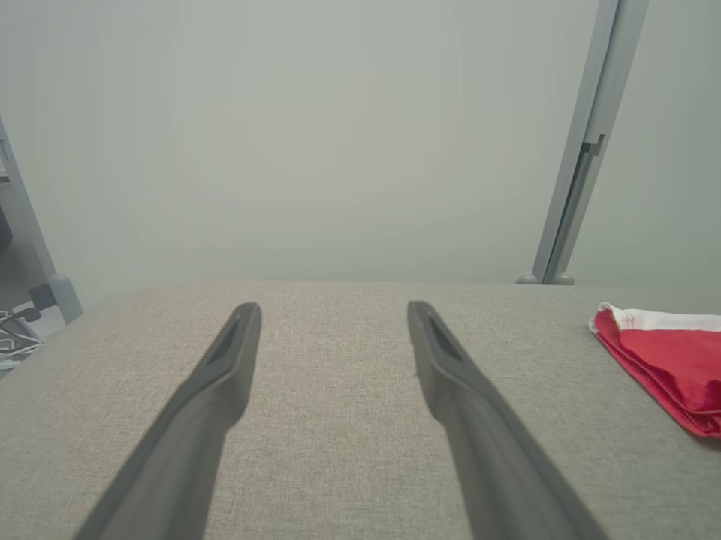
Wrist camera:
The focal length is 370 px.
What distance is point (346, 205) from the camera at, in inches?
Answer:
25.4 in.
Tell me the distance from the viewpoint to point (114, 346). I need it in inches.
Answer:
12.6 in.
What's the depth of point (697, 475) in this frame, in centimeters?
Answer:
21.4 cm.
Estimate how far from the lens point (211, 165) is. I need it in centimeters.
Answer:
59.8 cm.
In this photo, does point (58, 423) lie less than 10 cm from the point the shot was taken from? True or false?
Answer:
False.
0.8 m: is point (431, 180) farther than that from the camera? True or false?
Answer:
False.
